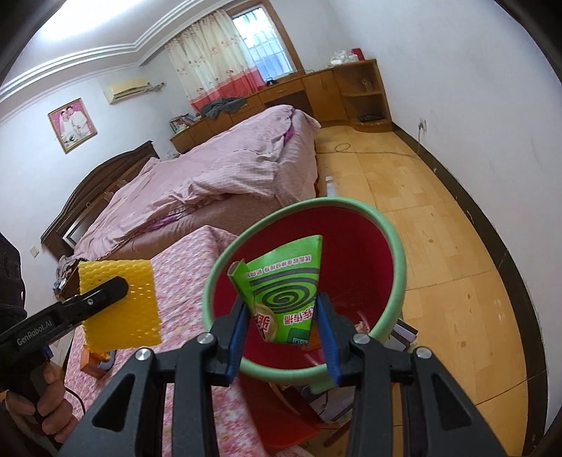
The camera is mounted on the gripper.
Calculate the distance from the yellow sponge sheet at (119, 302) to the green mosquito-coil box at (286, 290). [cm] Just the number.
13.8

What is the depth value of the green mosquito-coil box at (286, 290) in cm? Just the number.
11.3

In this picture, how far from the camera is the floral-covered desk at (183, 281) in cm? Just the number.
33.2

